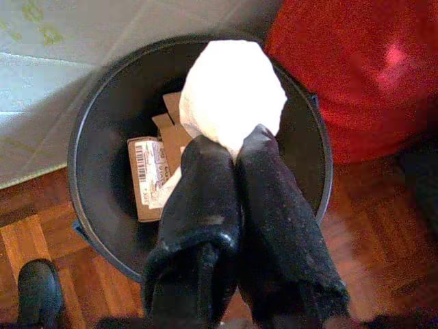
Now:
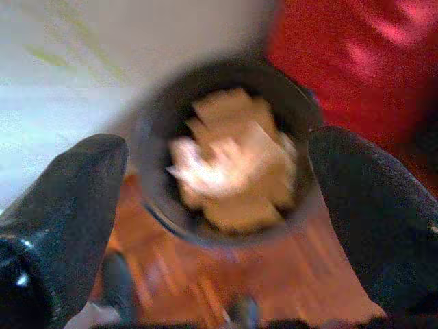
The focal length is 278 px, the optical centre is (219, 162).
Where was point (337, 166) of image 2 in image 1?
on the gripper
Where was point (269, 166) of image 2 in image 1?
hidden
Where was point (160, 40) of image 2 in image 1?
out of view
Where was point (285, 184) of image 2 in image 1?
hidden
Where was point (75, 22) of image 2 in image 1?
out of view
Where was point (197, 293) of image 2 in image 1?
hidden
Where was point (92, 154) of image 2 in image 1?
on the gripper
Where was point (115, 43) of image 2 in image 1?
out of view
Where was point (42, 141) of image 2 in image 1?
out of view
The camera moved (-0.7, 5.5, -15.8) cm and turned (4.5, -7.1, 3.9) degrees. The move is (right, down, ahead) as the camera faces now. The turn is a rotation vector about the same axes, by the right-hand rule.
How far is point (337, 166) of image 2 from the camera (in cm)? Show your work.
Same point in image 1: it moves with the camera, so can't triangulate
Estimated depth ≈ 8.5 cm
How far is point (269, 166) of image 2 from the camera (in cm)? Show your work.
Same point in image 1: hidden, so can't triangulate
Estimated depth ≈ 55.9 cm
